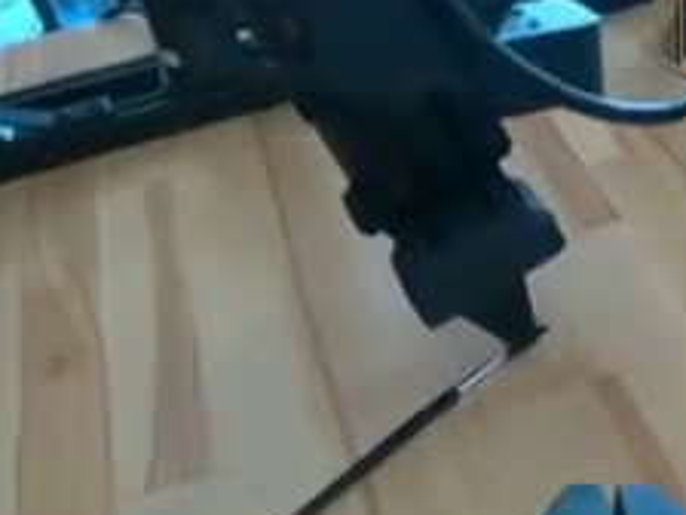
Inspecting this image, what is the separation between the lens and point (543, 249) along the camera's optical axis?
337mm

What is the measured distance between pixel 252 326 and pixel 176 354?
0.125 ft

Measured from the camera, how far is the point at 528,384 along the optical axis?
431 millimetres

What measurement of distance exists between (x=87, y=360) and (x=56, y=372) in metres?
0.015

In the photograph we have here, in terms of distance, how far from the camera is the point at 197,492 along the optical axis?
431 mm

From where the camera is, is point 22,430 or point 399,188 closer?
point 399,188

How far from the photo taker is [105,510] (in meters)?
0.435

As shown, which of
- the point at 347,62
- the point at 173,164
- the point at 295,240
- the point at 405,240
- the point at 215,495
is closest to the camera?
the point at 347,62

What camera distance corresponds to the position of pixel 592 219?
1.662ft

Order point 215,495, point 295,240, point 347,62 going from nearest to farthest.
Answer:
point 347,62
point 215,495
point 295,240

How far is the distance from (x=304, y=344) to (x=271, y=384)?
0.089 feet

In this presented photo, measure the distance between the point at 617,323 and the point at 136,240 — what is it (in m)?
0.275

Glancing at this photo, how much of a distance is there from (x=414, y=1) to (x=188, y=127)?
0.387 meters

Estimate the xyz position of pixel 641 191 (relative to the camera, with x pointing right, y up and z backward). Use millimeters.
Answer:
(158, 36, -515)

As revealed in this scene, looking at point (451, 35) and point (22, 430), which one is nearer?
point (451, 35)

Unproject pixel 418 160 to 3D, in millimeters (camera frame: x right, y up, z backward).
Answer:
(29, 35, -370)

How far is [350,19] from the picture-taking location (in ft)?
0.937

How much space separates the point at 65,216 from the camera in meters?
0.616

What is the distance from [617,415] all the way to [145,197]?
322 mm

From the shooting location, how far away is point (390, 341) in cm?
47.3

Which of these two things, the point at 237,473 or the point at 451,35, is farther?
the point at 237,473

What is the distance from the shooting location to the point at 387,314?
1.601ft

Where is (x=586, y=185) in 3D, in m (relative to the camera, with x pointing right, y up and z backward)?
(0.132, 0.039, -0.529)
